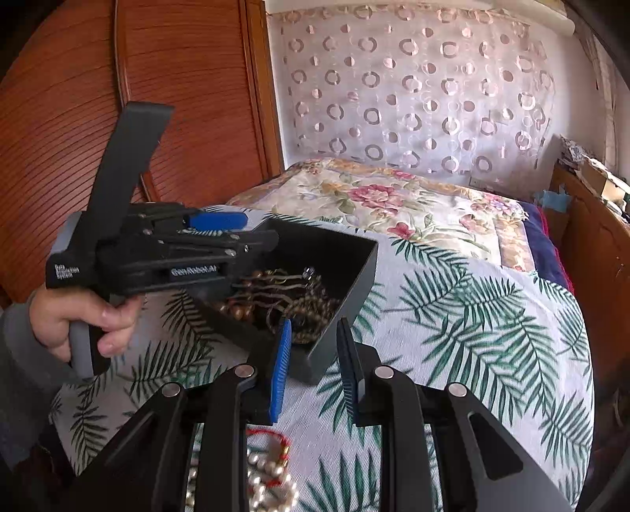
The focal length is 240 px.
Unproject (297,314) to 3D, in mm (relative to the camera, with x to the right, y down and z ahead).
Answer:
(-14, 41, 203)

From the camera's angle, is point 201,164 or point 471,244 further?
point 201,164

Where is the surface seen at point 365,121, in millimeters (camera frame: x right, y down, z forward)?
(431, -1199, 1729)

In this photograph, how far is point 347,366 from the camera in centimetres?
8.4

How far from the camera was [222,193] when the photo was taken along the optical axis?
1.10m

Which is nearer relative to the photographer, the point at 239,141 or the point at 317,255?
the point at 317,255

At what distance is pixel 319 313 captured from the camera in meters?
0.21

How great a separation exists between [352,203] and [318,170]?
40.0 cm

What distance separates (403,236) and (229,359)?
0.73m

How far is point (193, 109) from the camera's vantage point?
786 mm

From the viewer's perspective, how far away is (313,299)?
0.21 meters

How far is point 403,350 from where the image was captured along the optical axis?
19.2 cm

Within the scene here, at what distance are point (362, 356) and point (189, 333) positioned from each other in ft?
0.68

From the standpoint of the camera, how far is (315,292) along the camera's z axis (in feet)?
0.73

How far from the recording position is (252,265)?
262 millimetres

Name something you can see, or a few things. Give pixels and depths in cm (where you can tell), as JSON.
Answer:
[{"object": "palm-leaf cloth", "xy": [453, 315], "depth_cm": 21.1}, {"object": "black box", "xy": [343, 284]}]

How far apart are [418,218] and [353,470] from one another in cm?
91.7

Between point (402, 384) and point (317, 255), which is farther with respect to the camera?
point (317, 255)
